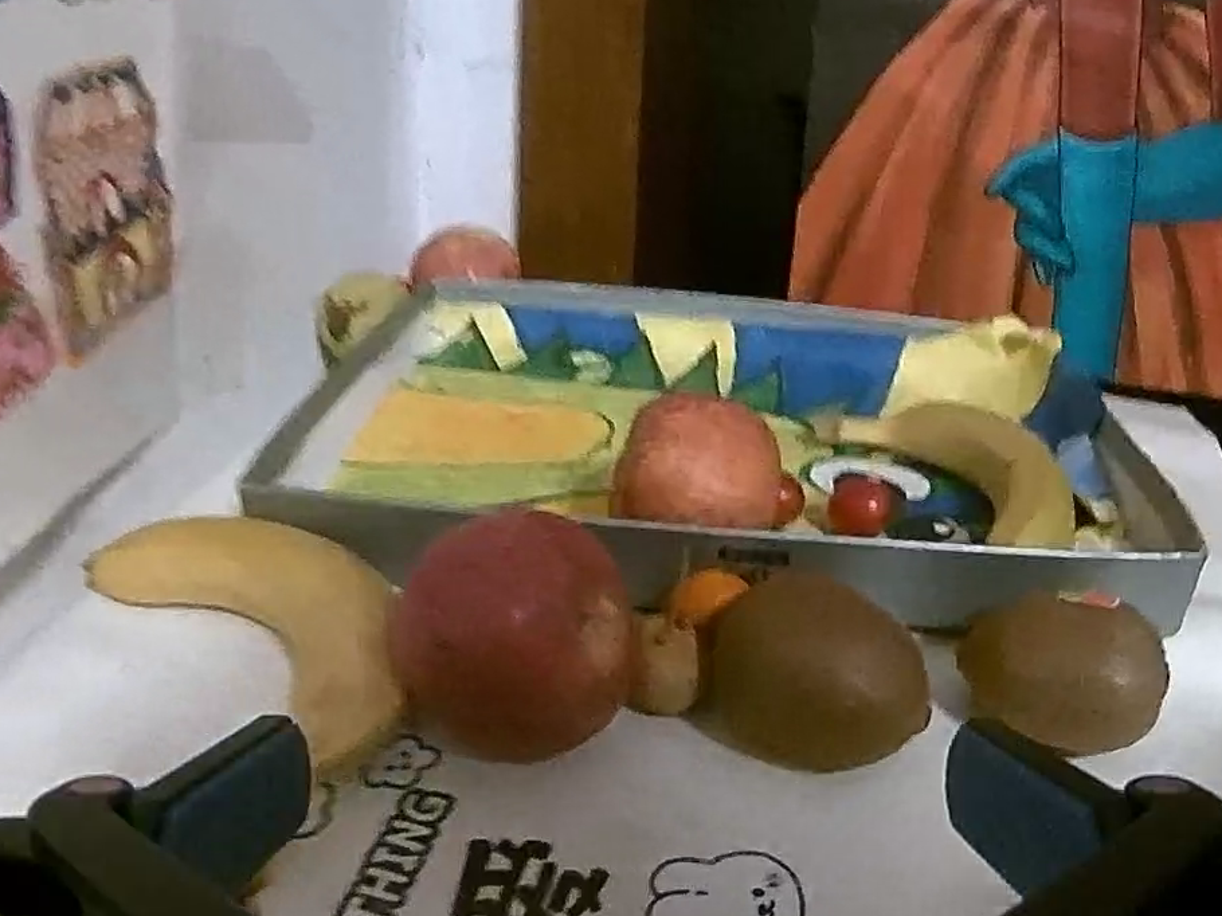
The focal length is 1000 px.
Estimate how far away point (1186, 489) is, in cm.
45.6
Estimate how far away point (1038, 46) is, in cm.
71.0
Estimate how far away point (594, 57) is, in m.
0.573
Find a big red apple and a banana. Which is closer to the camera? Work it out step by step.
Big red apple: pixel (516, 635), depth ≈ 24.6 cm
Banana: pixel (258, 615), depth ≈ 31.4 cm
Comparison: 24.6 < 31.4
Answer: big red apple
